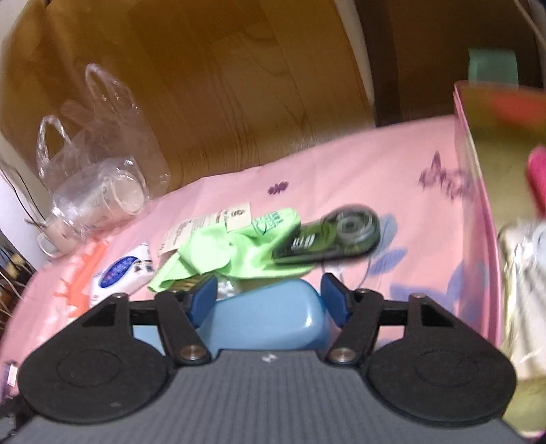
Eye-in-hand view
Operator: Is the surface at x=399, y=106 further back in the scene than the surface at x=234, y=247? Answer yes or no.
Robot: yes
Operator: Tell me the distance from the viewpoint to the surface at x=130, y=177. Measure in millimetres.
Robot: 373 mm
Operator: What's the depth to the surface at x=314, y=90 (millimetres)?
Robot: 323 mm
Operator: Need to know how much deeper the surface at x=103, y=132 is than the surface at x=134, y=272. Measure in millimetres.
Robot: 125 mm
